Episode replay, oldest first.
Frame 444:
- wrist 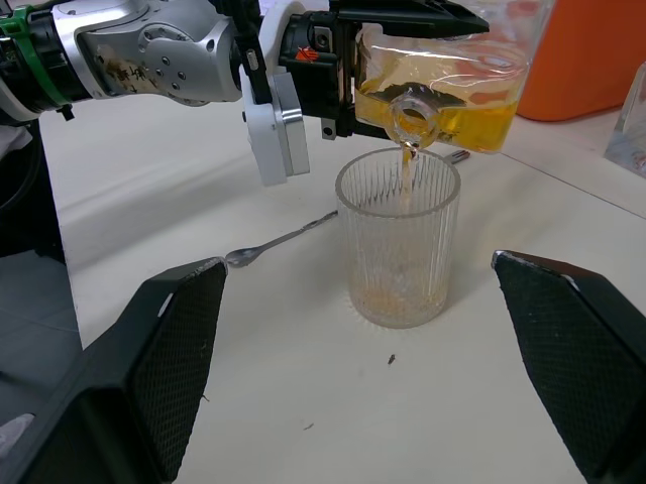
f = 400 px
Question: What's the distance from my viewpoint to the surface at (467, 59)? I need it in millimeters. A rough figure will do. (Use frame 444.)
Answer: 194 mm

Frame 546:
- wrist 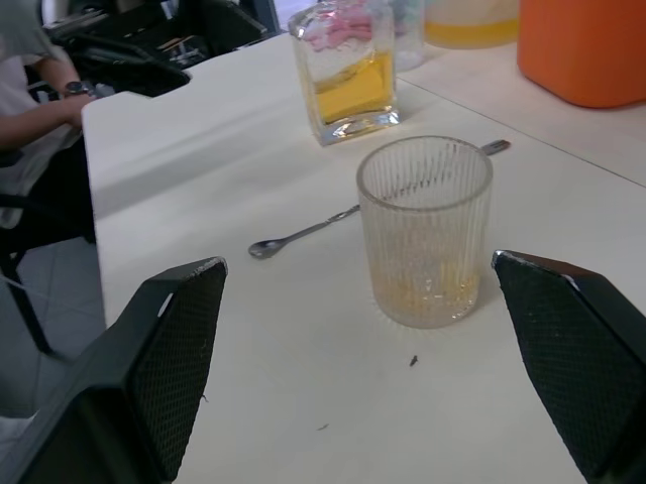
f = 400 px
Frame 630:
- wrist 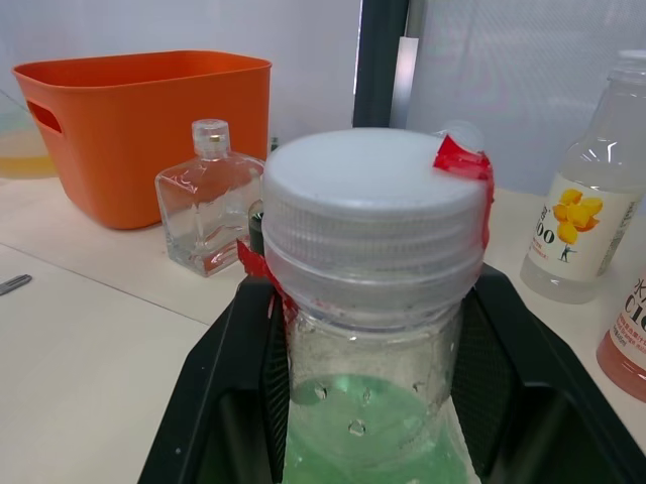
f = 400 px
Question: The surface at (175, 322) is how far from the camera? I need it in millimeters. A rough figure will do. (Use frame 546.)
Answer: 69 mm

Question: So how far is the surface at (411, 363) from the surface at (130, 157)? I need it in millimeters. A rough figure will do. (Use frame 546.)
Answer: 401 mm

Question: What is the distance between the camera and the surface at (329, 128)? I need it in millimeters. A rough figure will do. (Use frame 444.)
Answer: 241 mm

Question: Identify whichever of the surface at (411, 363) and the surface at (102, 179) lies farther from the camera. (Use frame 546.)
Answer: The surface at (102, 179)

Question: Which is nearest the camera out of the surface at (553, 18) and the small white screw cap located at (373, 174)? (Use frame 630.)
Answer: The small white screw cap located at (373, 174)

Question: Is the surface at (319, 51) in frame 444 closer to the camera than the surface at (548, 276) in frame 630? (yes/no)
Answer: Yes

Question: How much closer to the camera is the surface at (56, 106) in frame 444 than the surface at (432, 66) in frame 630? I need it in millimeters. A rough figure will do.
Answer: 330 mm

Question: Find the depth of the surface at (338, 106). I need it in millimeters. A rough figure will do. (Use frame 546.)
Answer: 399 mm

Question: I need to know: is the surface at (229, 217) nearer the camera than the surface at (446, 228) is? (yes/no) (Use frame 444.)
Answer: No

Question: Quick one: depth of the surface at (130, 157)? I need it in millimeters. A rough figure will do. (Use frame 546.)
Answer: 465 mm

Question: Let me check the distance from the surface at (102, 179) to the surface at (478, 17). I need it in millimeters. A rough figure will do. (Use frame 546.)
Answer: 499 mm

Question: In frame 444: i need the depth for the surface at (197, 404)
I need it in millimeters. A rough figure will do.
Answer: 81 mm

